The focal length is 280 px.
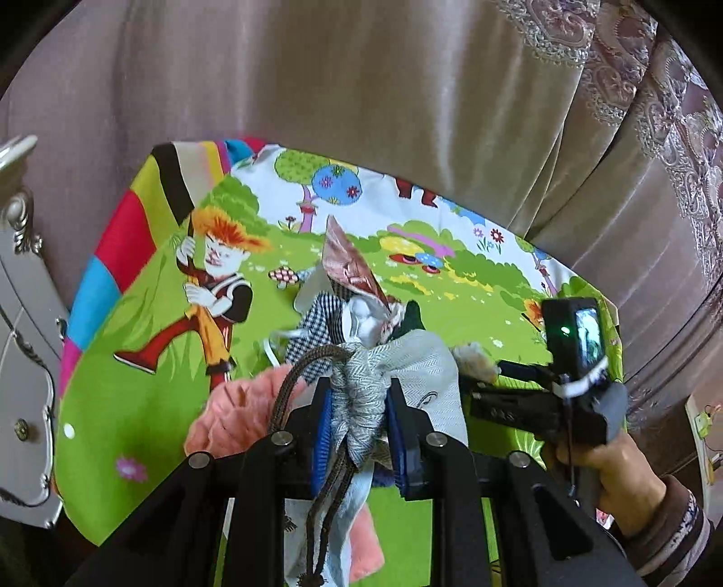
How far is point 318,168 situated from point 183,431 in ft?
1.60

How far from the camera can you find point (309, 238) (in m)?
0.40

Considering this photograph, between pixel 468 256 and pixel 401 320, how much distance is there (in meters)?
0.39

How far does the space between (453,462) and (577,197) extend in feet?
2.33

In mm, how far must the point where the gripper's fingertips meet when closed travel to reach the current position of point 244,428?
72

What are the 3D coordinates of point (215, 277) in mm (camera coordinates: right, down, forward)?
(-161, -39, 288)

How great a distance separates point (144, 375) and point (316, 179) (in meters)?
0.45

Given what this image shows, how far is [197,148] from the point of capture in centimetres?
27.4

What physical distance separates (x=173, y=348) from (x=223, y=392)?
99mm

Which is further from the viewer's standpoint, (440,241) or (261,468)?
(440,241)

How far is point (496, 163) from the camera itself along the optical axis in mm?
453

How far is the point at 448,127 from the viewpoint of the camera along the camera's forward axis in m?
0.40

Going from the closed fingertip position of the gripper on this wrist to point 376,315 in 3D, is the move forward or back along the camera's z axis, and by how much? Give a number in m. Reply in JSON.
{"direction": "forward", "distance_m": 0.118}

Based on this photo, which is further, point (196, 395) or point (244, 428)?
point (196, 395)

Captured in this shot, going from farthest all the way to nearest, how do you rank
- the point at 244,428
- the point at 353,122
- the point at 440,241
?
the point at 440,241
the point at 353,122
the point at 244,428

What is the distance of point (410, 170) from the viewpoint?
0.50 meters

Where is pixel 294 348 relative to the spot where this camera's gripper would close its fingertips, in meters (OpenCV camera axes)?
(-0.042, -0.009, 0.058)

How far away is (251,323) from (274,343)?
3.33 inches

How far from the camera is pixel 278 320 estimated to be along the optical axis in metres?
0.28

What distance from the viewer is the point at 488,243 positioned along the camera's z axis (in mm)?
585

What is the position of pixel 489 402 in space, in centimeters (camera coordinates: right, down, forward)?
(10.5, 7.1, 19.3)

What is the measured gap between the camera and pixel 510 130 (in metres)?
0.38

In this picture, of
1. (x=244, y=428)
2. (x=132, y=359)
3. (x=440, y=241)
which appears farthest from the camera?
(x=440, y=241)

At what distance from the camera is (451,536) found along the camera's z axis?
0.141 feet

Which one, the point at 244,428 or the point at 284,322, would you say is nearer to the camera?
the point at 244,428

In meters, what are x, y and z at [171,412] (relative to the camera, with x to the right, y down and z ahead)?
(-0.145, 0.079, 0.173)

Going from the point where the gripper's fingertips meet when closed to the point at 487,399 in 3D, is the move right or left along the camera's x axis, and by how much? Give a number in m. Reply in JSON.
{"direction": "right", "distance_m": 0.104}
